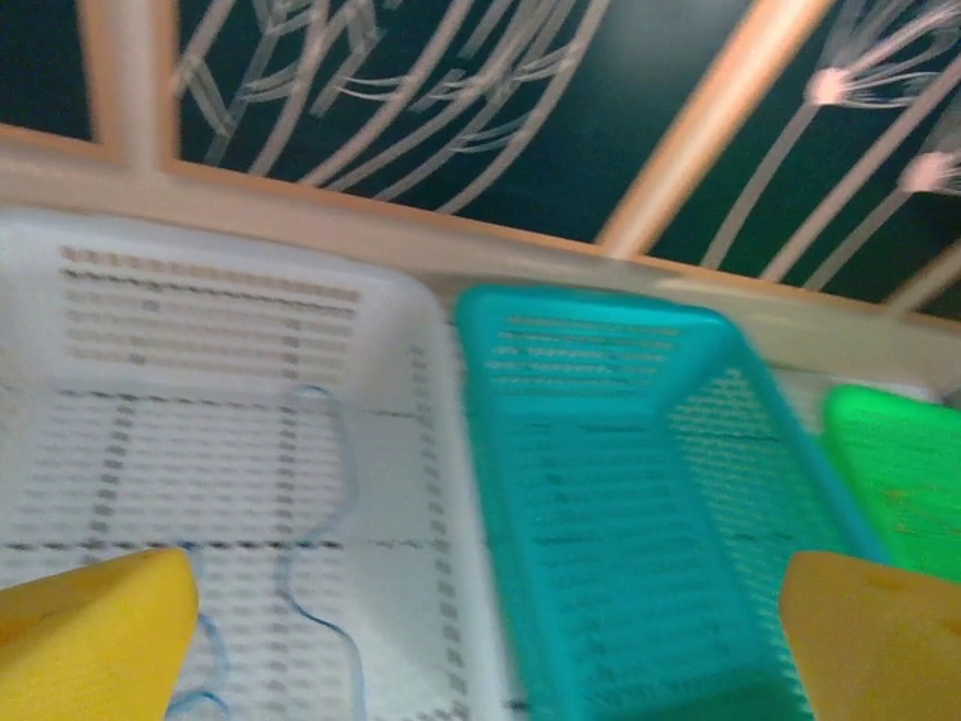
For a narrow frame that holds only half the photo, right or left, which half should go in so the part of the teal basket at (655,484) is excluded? left
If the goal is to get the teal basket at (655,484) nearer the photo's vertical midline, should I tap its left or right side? right
